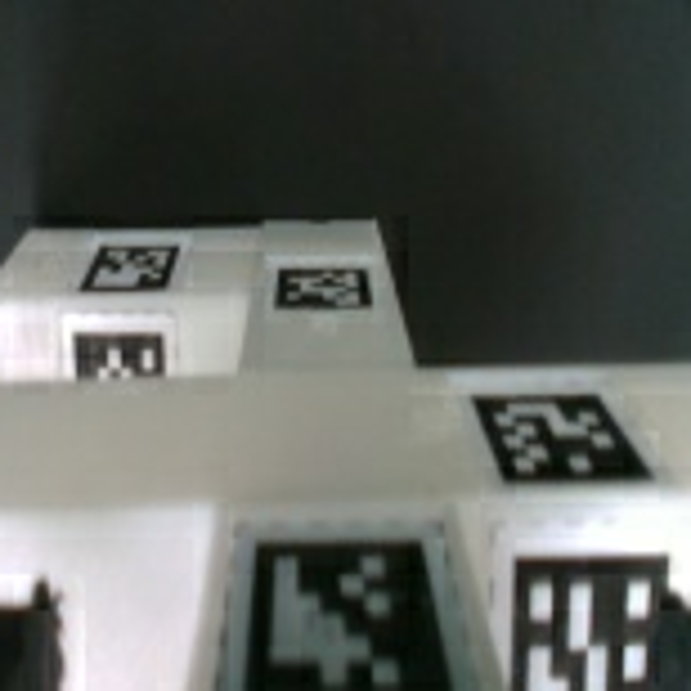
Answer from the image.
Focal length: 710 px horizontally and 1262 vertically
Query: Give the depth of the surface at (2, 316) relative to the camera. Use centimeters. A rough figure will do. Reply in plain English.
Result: Around 13 centimeters.
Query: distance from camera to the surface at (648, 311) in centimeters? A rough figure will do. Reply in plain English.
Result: It's about 19 centimeters away.
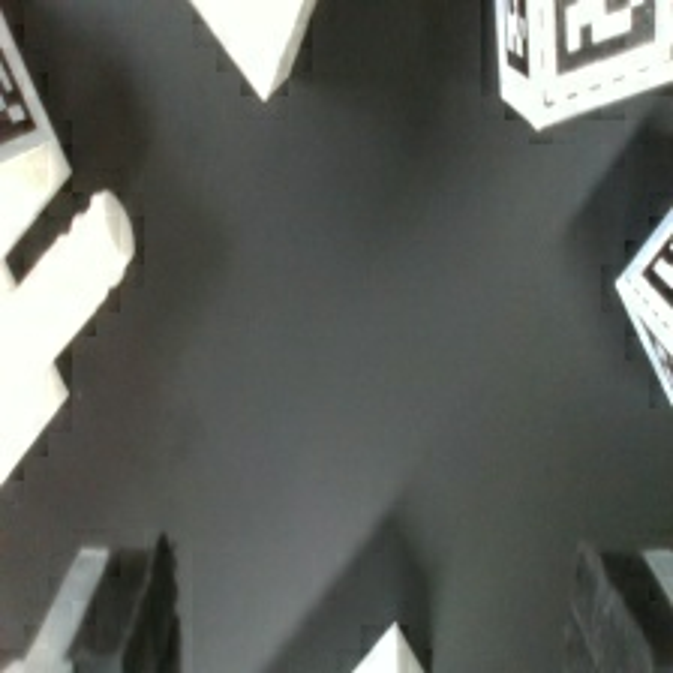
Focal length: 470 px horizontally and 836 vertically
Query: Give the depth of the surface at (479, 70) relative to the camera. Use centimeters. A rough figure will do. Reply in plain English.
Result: Around 13 centimeters.
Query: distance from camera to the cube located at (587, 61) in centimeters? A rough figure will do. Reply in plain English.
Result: It's about 10 centimeters away.
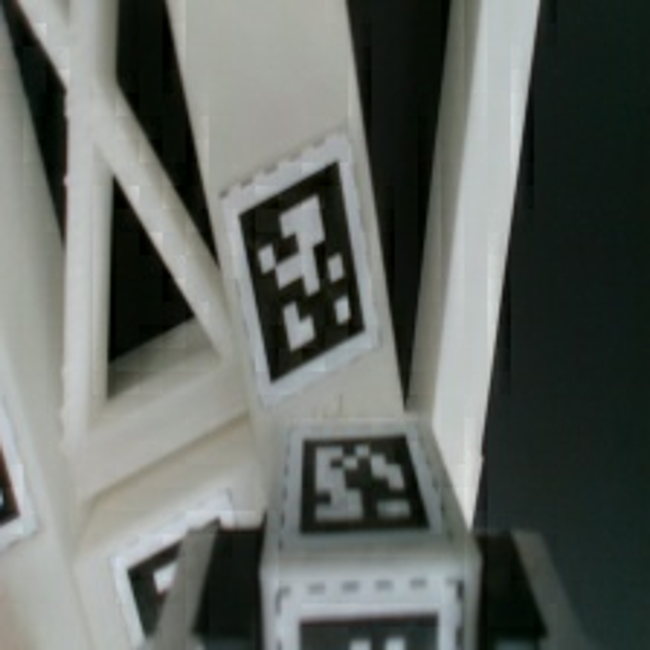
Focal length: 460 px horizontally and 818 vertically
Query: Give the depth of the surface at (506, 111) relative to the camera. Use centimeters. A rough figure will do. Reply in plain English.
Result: Around 16 centimeters.
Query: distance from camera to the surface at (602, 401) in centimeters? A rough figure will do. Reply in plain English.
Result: It's about 21 centimeters away.
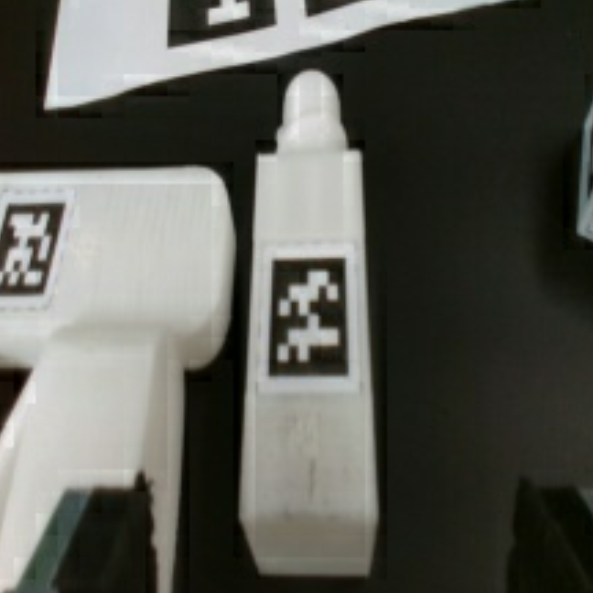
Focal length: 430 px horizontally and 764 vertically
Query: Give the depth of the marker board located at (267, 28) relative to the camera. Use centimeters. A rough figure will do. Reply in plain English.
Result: Around 19 centimeters.
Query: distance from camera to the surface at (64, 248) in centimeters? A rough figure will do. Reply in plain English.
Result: It's about 13 centimeters away.
